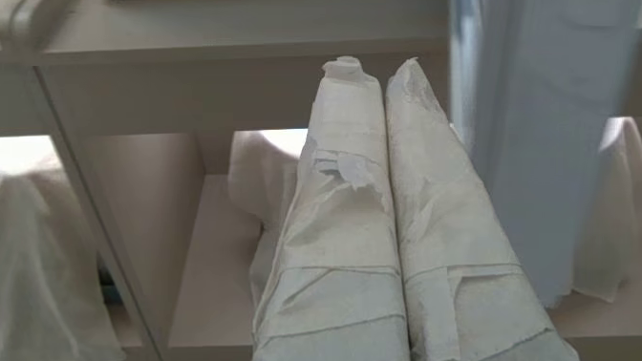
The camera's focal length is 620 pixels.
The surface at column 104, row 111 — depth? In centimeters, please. 59.1
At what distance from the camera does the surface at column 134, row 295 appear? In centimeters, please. 81.6
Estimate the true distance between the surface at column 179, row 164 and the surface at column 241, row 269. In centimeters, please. 19.0
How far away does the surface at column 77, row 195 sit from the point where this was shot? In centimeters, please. 68.7
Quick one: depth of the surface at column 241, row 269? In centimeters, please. 98.1
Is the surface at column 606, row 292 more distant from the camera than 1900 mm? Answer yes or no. No.
